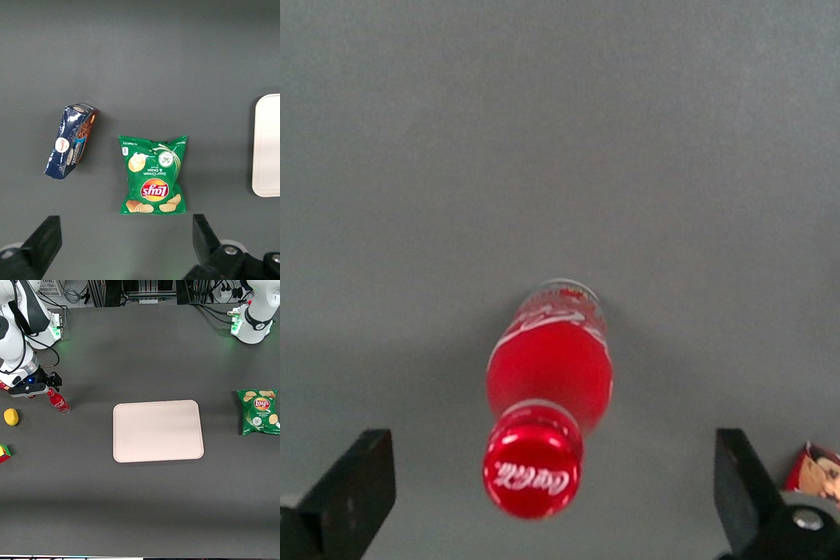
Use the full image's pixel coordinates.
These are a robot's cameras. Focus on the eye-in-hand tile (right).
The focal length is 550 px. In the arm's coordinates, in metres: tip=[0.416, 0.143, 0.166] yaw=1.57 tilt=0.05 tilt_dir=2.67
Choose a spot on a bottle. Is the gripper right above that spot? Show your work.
Bottle: pixel (548, 380)
Going straight down, the gripper lands at: (549, 431)
Gap right in the image ≈ -0.002 m
Gap up in the image ≈ 0.005 m
Image right, in the arm's axes = (cos(yaw), sin(yaw)) = (cos(1.57), sin(1.57)) = (0.001, 1.000)
Image up, in the arm's axes = (-sin(yaw), cos(yaw)) = (-1.000, 0.001)
Move = gap right × image right + gap up × image up = -0.002 × (0.001, 1.000) + 0.005 × (-1.000, 0.001) = (-0.005, -0.002) m
Goal = tip + move = (0.416, 0.143) + (-0.005, -0.002) = (0.411, 0.141) m
Distance to move = √((-0.005)² + (-0.002)²) = 0.005 m
Lined up (within 0.02 m)? 0.005 < 0.02, so yes
